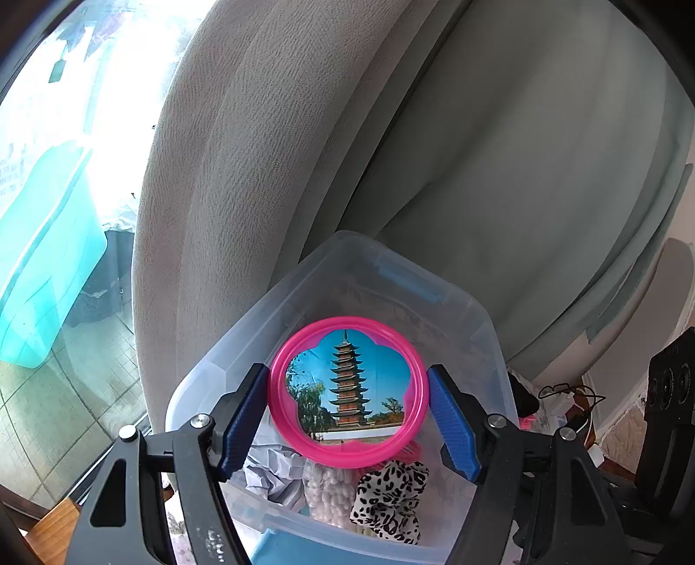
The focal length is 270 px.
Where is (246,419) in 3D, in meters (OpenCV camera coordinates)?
(-0.035, 0.043, 0.083)

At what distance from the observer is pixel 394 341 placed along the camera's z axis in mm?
120

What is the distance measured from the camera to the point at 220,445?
0.212 ft

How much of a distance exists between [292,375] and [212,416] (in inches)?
1.71

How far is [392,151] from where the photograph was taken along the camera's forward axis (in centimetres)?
37.8

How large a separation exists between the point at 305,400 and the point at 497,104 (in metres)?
0.677

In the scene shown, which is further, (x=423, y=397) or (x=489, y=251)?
(x=489, y=251)

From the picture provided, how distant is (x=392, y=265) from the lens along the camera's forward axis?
29.9 centimetres

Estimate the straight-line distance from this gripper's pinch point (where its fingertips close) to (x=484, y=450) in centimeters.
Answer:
8.0

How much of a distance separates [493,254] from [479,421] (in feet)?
1.957

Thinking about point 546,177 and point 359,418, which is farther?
point 546,177

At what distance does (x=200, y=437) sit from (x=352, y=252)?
260 millimetres

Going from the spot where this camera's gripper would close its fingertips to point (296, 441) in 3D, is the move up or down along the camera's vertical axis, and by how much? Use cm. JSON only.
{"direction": "down", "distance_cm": 2.3}

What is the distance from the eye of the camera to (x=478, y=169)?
1.608 feet

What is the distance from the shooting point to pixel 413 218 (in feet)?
1.796

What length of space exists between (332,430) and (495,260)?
0.611 m

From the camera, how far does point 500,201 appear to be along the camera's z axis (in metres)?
0.513

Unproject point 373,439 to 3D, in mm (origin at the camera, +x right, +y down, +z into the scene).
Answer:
(11, 57, 98)

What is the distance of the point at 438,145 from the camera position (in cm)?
46.3

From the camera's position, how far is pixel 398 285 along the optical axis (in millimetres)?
308

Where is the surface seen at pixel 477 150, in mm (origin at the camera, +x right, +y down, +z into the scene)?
(288, -327, 468)

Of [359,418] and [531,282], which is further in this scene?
[531,282]

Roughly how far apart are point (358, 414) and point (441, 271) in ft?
1.778

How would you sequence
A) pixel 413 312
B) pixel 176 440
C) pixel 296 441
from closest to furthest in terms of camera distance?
pixel 176 440, pixel 296 441, pixel 413 312

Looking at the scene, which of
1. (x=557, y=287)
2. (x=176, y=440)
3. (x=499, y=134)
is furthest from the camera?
(x=557, y=287)

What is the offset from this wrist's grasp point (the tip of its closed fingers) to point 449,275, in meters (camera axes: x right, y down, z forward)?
(0.243, -0.090, 0.461)

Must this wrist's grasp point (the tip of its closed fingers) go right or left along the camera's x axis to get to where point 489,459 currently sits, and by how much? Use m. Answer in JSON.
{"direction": "right", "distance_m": 0.042}
